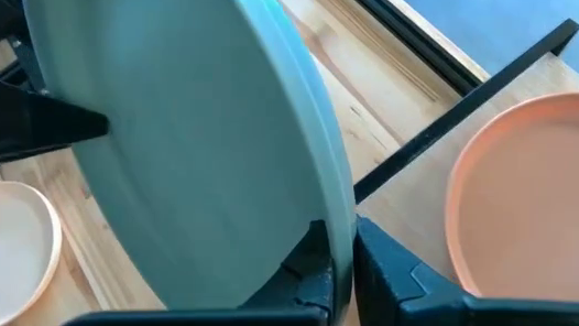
- farther one between the terracotta round plate at (548, 197) and the surface at (261, 133): terracotta round plate at (548, 197)
- depth reading for the surface at (160, 139) (cm): 18.4
- the surface at (91, 235) or the surface at (106, 46) nearer camera: surface at (106, 46)
- farther item, the surface at (80, 260) vs the surface at (240, 170): surface at (80, 260)
